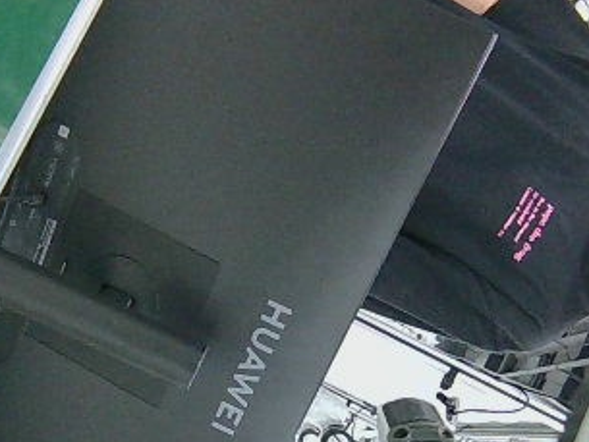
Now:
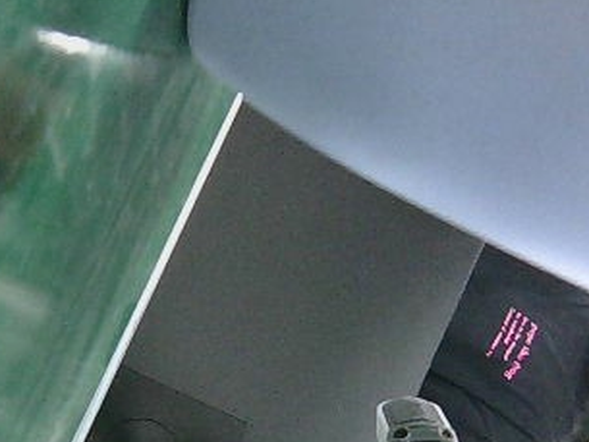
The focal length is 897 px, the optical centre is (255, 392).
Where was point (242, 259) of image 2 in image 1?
[223, 94]
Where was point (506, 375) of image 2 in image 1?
[516, 257]
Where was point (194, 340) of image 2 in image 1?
[171, 177]
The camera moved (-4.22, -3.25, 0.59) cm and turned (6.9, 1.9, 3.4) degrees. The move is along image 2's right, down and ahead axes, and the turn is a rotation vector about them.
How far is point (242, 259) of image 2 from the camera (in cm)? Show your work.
Same point in image 1: (223, 94)
Lens distortion: small
With the camera's turn undone = (223, 94) rotated by (-6.9, -1.9, -3.4) degrees = (181, 213)
Disparity in x = 181 - 242 = -61 px
Pixels from centre = 181 - 255 = -74 px
Depth = (focal length · move right - pixels from centre · move ahead) / disparity = (897 · (-4.22) - (-74) · 0.59) / (-61) = (-3785.34 - (-43.66)) / (-61) = -3741.68 / (-61) = 61.3 cm
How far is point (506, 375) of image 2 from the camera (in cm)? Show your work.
Same point in image 1: (516, 257)
Lens distortion: small
With the camera's turn undone = (516, 257) rotated by (-6.9, -1.9, -3.4) degrees = (476, 353)
Disparity in x = 476 - 506 = -30 px
Pixels from centre = 476 - 255 = 221 px
Depth = (focal length · move right - pixels from centre · move ahead) / disparity = (897 · (-4.22) - 221 · 0.59) / (-30) = (-3785.34 - 130.39) / (-30) = -3915.73 / (-30) = 130.5 cm
